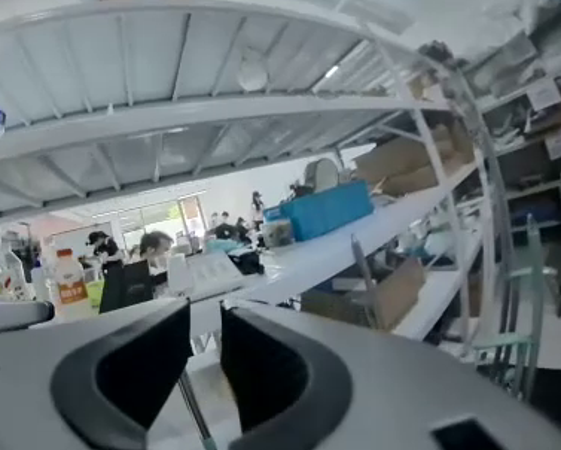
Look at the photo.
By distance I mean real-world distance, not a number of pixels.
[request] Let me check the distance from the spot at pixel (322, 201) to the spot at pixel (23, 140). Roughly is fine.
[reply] 89 cm
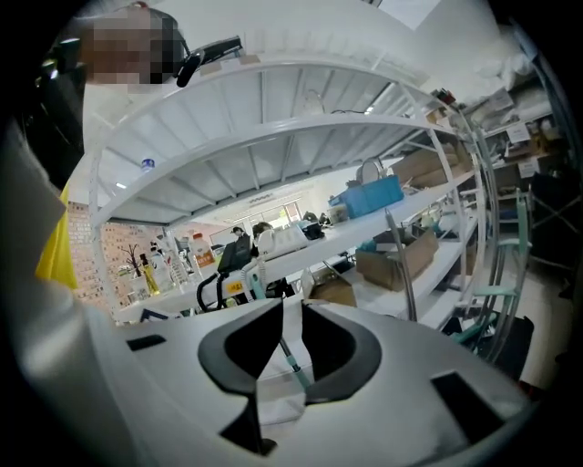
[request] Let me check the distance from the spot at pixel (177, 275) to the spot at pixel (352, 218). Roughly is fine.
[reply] 85 cm
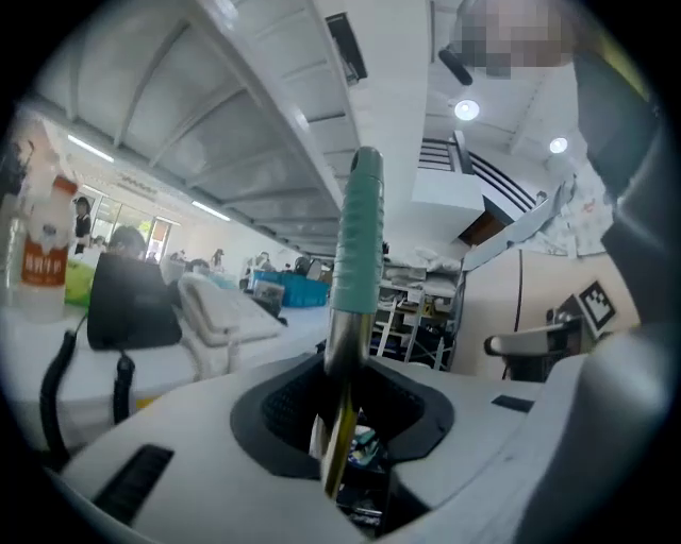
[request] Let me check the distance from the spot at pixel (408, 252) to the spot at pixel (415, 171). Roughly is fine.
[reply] 152 cm
